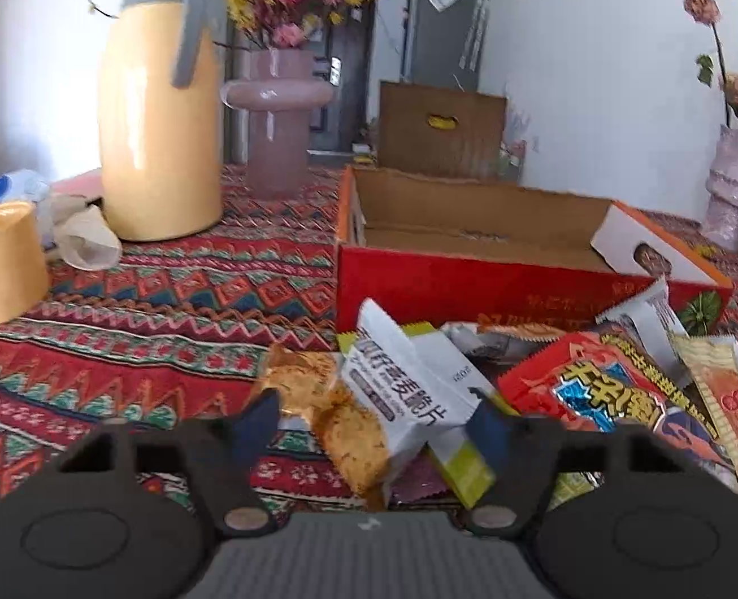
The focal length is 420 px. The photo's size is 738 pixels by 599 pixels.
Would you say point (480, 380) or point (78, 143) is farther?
point (78, 143)

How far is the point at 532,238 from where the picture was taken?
46.4 centimetres

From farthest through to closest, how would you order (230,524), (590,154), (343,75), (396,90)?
1. (343,75)
2. (590,154)
3. (396,90)
4. (230,524)

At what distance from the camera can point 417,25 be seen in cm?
255.5

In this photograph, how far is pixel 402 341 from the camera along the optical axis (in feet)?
0.50

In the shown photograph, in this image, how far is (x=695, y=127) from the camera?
2.644 feet

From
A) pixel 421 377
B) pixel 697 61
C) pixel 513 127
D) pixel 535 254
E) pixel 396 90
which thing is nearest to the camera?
pixel 421 377

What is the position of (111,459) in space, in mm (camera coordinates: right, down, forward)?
(-58, 36, 78)

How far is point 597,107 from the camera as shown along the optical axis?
129.4 centimetres

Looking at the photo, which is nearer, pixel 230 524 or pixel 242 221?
pixel 230 524

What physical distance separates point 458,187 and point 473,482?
0.35 meters

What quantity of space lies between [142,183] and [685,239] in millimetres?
837

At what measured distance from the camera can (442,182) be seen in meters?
0.43

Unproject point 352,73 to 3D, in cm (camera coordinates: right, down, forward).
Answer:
(-19.0, -251.7, 423.3)

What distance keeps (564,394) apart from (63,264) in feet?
1.39

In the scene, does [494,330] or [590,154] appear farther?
[590,154]

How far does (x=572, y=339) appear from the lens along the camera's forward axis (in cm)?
19.4

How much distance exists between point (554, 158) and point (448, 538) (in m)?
1.93

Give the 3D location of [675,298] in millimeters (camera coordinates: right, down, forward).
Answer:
(224, 1, 250)

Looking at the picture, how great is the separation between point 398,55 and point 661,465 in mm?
4598

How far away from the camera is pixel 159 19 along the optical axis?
293mm

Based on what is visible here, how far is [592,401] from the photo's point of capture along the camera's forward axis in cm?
15.5

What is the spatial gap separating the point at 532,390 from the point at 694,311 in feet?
0.68
